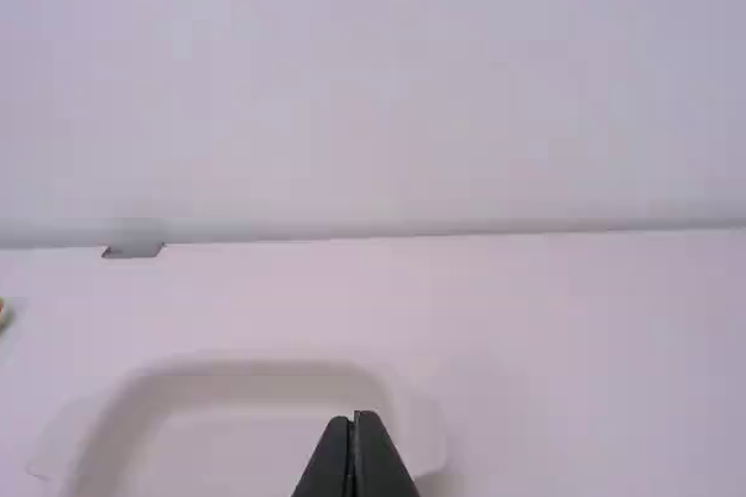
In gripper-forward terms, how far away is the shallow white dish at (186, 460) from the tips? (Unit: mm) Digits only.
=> 157
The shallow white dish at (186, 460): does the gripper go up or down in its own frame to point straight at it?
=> down
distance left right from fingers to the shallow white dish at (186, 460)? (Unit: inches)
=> 4.3 left
